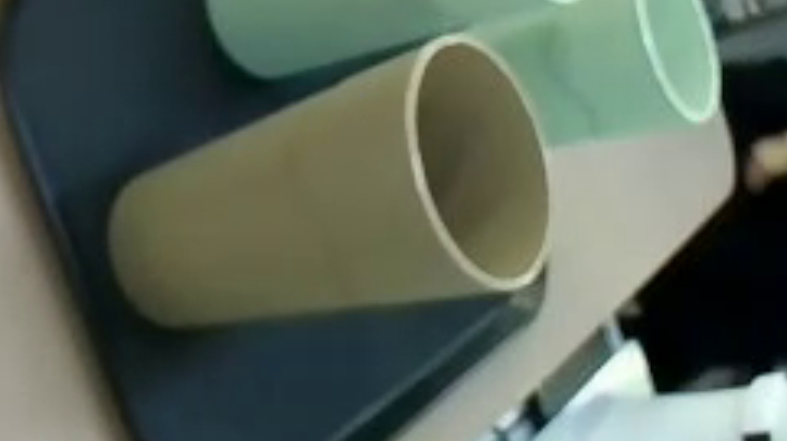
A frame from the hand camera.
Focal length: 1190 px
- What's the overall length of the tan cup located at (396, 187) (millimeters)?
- 167 mm
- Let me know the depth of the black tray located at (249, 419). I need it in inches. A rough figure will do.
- 20 in
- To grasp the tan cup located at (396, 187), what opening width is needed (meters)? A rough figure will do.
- 0.07 m
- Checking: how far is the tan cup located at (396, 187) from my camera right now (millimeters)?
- 364 mm
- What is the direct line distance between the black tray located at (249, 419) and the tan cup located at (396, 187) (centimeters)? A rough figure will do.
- 18 cm
